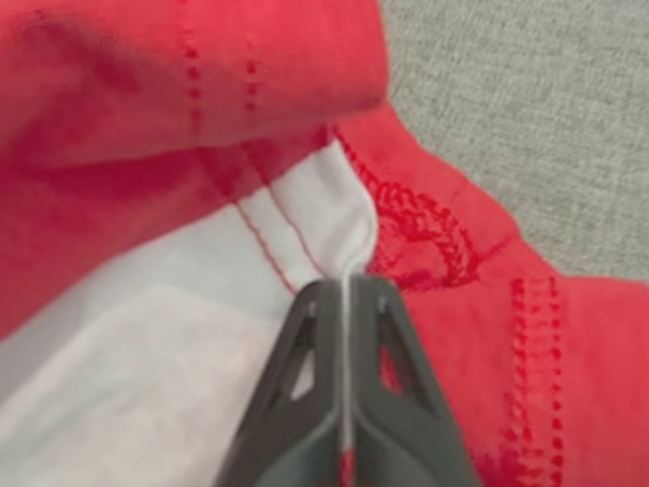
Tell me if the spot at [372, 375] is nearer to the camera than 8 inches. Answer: yep
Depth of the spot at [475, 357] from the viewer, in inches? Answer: Somewhere near 4.1 inches.
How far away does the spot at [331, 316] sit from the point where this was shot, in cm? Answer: 9.6 centimeters, roughly.
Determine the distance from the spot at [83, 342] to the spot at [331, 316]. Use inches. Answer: My estimate is 1.6 inches.
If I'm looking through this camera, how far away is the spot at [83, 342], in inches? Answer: Approximately 4.4 inches.
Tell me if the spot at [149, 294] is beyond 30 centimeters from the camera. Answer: nope
